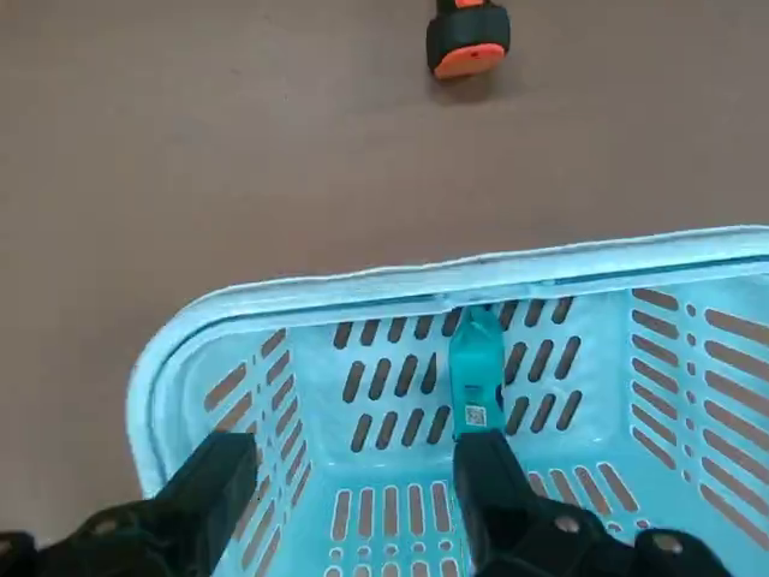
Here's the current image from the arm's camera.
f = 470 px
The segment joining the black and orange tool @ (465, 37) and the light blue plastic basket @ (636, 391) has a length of 11 inches.
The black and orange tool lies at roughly 10 inches from the camera.
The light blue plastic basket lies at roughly 14 inches from the camera.
